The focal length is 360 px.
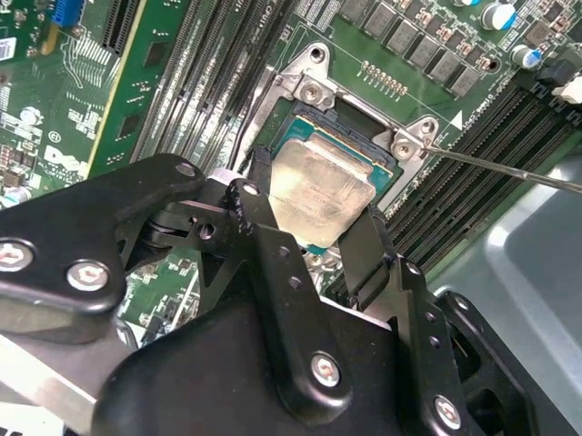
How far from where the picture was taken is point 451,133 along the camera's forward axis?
15.5cm

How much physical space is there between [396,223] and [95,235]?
5.60 inches

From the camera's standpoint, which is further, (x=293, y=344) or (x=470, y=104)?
(x=470, y=104)

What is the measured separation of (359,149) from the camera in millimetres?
146

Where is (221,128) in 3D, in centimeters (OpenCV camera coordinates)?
(-2.9, -3.8, 15.4)

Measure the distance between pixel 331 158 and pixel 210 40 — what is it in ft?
0.209

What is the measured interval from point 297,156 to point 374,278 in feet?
0.172

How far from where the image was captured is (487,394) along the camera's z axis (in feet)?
0.304

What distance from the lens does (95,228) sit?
7.0 cm

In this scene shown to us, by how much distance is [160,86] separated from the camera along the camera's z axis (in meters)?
0.142

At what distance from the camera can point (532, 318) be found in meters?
0.145

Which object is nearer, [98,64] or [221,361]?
[221,361]

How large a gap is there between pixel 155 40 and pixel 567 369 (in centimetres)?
18.2

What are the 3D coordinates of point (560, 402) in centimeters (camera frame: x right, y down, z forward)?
(9.3, 6.4, 12.3)

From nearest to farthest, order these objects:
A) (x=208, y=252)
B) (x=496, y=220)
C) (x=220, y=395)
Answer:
(x=220, y=395)
(x=208, y=252)
(x=496, y=220)

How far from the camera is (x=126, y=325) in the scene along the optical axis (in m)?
0.209

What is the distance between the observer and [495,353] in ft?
0.318

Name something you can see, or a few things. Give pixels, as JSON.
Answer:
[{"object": "thin lever wire", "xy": [509, 169]}]
